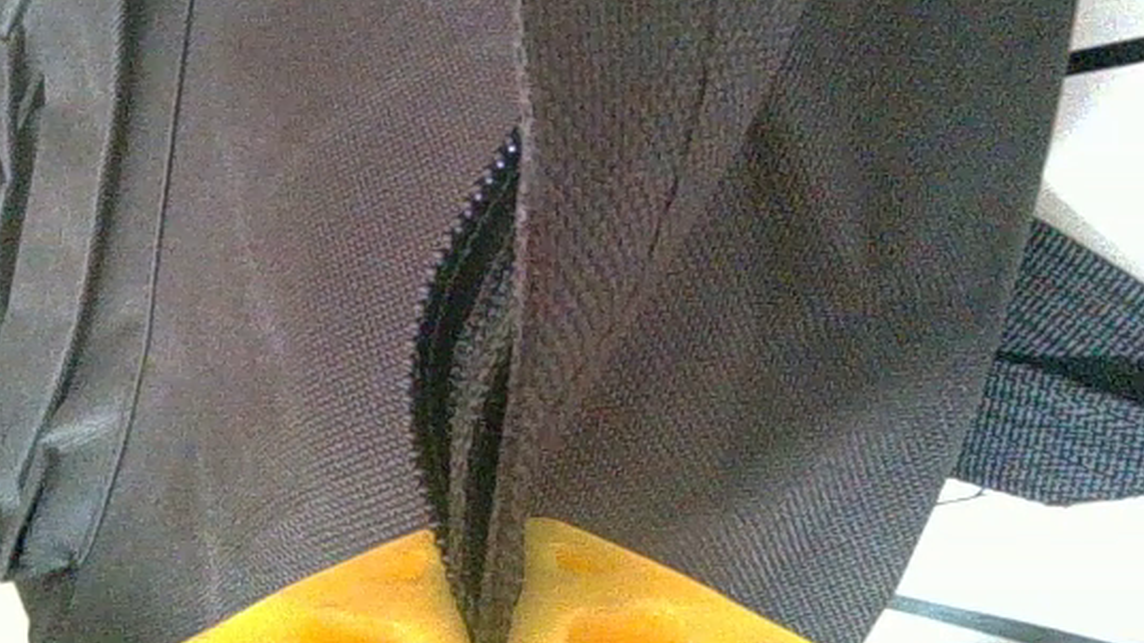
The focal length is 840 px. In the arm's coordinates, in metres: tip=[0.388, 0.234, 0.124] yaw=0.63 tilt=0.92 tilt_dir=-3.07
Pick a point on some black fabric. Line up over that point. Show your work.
Black fabric: at (1059, 435)
Going straight down, the gripper lands at: (785, 462)
Gap right in the picture ≈ 0.030 m
Gap up in the picture ≈ 0.003 m
Picture right, in the arm's axes = (cos(yaw), sin(yaw)) = (cos(0.63), sin(0.63)) = (0.808, 0.589)
Picture up, in the arm's axes = (-sin(yaw), cos(yaw)) = (-0.589, 0.808)
Move = gap right × picture right + gap up × picture up = 0.030 × (0.808, 0.589) + 0.003 × (-0.589, 0.808) = (0.022, 0.020) m
New position = tip + move = (0.388, 0.234) + (0.022, 0.020) = (0.410, 0.254) m
Length of the move = √(0.022² + 0.020²) = 0.030 m
Lined up to begin with (within 0.02 m)? 0.030 ≥ 0.02, so no
